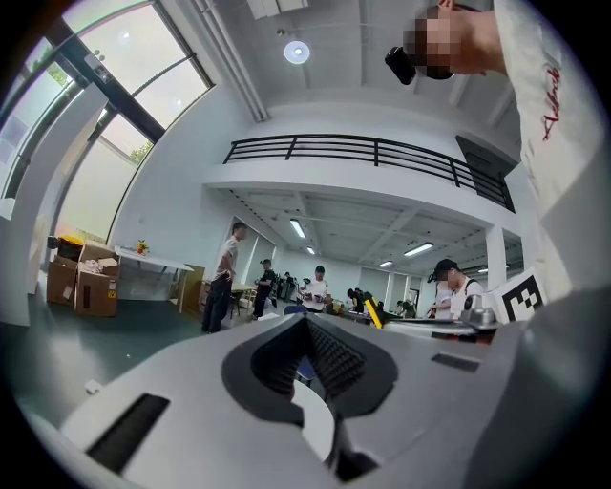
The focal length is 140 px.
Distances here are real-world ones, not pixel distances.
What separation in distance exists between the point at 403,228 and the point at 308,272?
3.235 meters

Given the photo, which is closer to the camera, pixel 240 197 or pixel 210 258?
pixel 210 258

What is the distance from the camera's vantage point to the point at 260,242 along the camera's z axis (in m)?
5.133

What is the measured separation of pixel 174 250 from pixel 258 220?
2736 millimetres

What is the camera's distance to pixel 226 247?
5.714ft

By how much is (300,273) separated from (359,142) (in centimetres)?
417.8

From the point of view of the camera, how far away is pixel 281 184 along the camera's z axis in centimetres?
208.3

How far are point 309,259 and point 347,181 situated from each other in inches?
140.88

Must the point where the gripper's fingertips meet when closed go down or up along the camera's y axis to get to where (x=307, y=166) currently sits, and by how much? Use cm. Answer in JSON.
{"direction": "up", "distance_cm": 121.5}

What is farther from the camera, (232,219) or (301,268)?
(301,268)

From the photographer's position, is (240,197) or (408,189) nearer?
(408,189)

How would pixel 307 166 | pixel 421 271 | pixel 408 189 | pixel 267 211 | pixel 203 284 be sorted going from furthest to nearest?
pixel 421 271 → pixel 267 211 → pixel 203 284 → pixel 307 166 → pixel 408 189

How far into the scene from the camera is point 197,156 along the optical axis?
213.1cm

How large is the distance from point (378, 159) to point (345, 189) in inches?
37.61

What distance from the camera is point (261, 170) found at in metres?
2.177

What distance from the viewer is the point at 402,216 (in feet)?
7.459

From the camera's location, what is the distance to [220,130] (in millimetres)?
2391

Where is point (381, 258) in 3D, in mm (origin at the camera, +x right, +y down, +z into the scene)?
(2885, 535, 5009)

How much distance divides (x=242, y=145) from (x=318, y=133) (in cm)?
174.1

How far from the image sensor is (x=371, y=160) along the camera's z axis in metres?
2.019

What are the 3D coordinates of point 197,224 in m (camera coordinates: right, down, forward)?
(-2.160, -0.388, 2.514)

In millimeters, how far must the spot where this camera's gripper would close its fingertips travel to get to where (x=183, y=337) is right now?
2124

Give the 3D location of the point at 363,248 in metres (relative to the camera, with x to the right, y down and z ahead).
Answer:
(2.085, 0.167, 4.882)

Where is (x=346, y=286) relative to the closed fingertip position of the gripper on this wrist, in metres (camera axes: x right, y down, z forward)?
(1.425, 1.387, 4.623)

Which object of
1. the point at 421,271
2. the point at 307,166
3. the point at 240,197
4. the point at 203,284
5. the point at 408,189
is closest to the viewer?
the point at 408,189

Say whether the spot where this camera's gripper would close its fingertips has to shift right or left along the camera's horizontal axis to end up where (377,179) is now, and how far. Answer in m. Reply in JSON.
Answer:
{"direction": "right", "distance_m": 0.990}

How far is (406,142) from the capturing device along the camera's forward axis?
199.8 centimetres
